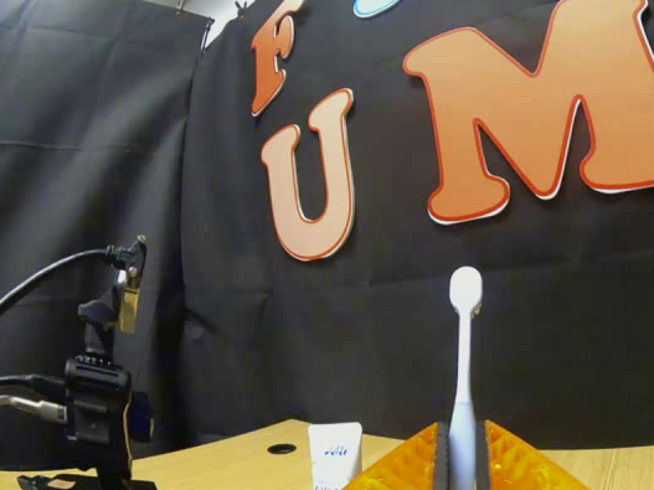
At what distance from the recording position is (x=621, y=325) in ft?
1.157

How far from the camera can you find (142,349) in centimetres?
91.6

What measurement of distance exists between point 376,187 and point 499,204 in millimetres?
218

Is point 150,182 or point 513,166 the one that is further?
point 150,182

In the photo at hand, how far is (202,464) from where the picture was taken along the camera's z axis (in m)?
0.753

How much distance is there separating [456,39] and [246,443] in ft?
3.365

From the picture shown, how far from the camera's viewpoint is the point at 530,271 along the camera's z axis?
1.435ft

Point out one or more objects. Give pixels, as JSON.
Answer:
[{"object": "toothbrush", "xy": [464, 378]}, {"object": "toothpaste tube", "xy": [334, 459]}]

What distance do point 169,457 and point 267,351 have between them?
0.426 meters

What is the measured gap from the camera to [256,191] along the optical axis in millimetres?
901

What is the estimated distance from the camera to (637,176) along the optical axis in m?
0.328

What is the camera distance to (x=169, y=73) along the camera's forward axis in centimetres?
112.6

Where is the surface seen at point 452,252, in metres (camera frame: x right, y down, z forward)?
(0.170, 0.012, 0.523)

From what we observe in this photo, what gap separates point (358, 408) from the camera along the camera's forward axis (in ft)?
2.238

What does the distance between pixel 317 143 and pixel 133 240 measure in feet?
1.933

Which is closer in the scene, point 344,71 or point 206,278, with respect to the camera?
point 344,71

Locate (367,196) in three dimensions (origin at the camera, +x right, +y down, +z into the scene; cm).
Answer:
(6.4, -8.9, 64.1)

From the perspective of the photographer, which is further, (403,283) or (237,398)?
(237,398)
